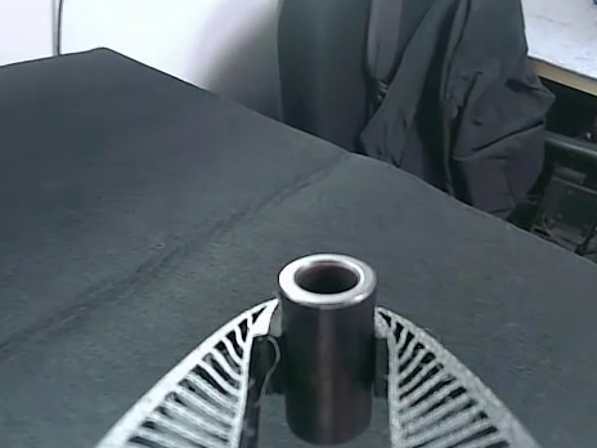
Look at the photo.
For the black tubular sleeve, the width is 2.0 cm.
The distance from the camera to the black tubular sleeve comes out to 11.8 cm.
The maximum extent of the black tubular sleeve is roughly 4.2 cm.
